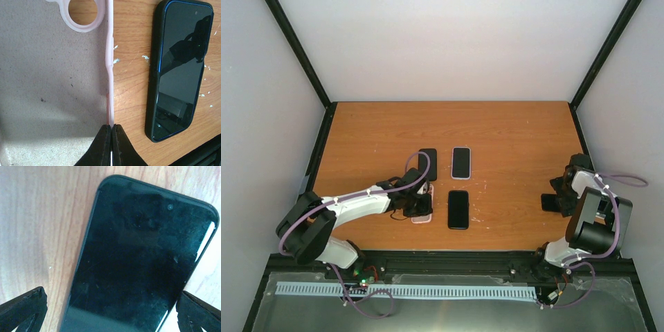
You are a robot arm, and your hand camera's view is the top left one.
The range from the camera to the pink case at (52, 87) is 0.10 m.
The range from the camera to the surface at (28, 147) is 0.10 m.
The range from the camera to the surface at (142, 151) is 0.17 m.
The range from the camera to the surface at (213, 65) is 0.19 m.
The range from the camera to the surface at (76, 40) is 0.09 m.
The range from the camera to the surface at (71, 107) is 0.11 m.
